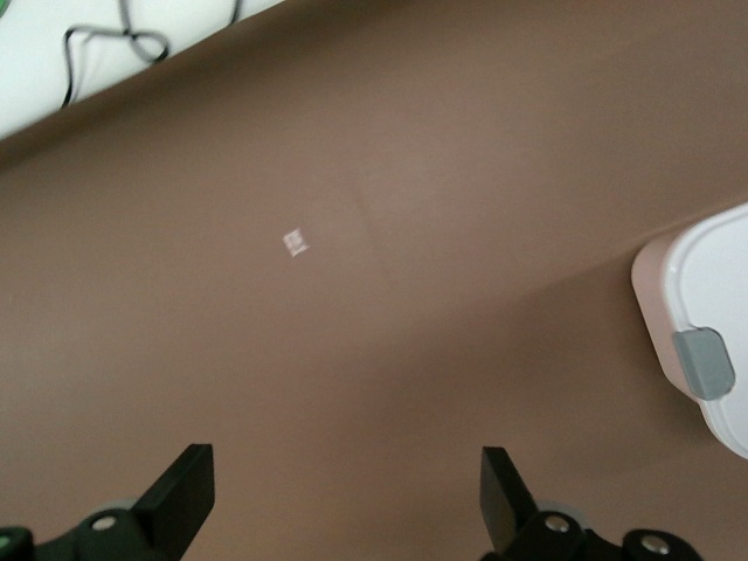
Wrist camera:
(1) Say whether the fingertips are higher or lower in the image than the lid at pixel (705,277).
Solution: lower
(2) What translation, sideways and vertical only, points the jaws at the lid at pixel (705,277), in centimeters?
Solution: right by 29.4, up by 4.9
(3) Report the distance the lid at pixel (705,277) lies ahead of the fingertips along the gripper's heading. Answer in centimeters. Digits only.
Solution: 23.1
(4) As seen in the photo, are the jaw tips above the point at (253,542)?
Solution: yes
